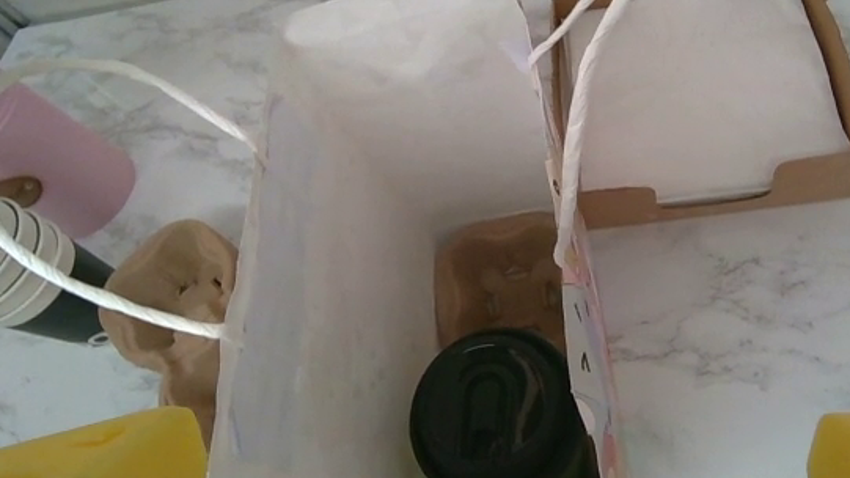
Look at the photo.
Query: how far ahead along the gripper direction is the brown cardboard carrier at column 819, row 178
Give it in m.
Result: approximately 0.327 metres
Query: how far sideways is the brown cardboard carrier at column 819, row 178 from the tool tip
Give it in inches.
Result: 8.5 inches right
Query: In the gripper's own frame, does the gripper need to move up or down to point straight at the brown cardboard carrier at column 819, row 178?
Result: down
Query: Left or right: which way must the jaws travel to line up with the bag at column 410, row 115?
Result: left
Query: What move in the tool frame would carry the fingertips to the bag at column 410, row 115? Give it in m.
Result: 0.052 metres left, then 0.023 metres down, then 0.249 metres forward
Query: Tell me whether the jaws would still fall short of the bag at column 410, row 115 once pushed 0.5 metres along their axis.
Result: no
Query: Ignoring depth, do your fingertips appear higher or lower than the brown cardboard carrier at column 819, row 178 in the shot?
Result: lower
